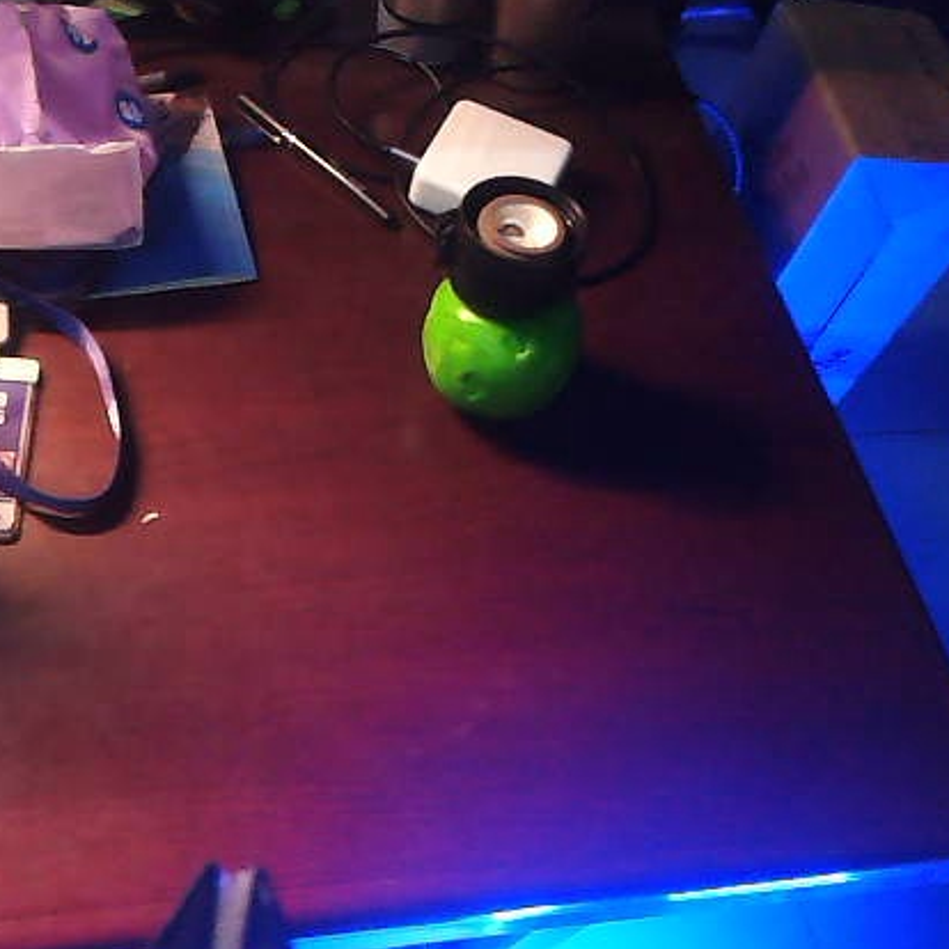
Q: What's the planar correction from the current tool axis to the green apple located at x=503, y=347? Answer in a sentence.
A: The alignment correction needed for the green apple located at x=503, y=347 in the gripper's own frame is 87 millimeters to the right and 113 millimeters down.
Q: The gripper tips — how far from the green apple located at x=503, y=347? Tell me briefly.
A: My estimate: 428 millimeters.
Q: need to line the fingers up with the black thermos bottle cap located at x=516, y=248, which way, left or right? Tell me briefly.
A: Right, judging by the image.
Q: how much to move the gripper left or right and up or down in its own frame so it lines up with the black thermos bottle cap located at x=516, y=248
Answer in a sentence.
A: Go 89 millimeters to the right and 63 millimeters down.
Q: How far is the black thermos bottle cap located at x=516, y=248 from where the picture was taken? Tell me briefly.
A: About 473 millimeters.
